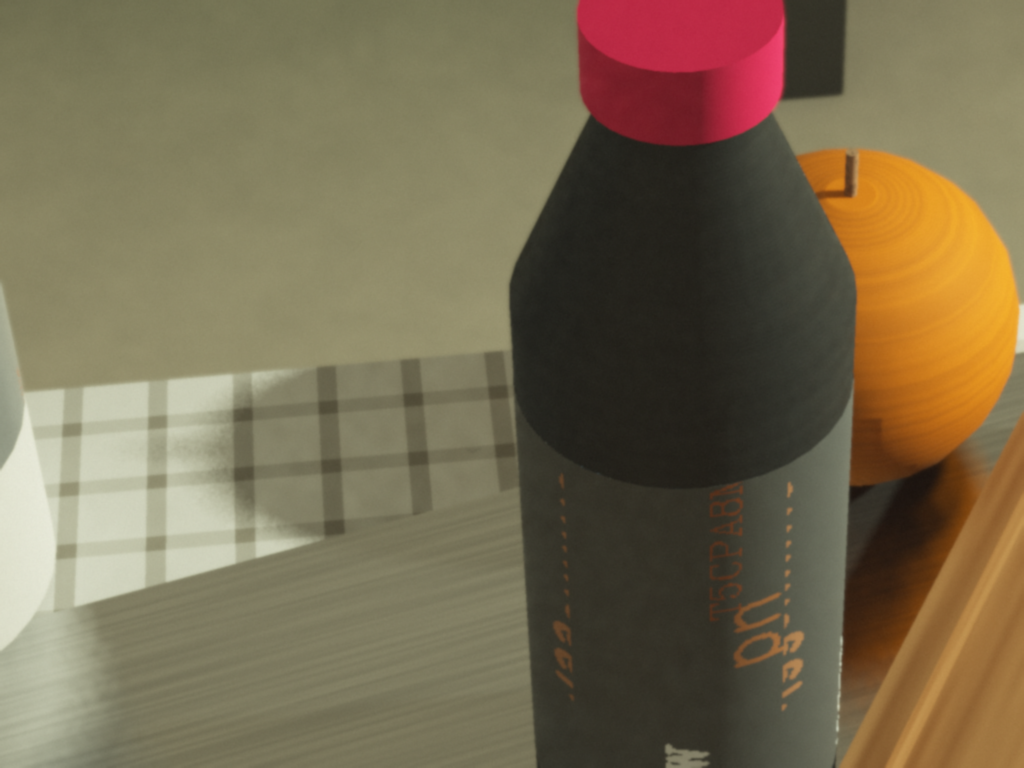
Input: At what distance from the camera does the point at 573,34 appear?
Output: About 220.0cm.
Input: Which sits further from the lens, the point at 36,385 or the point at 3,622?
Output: The point at 36,385.
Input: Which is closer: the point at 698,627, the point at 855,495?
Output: The point at 698,627.
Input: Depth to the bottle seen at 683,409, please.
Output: About 43.6cm.
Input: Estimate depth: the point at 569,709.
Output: About 49.6cm.
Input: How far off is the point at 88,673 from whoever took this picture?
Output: About 56.5cm.
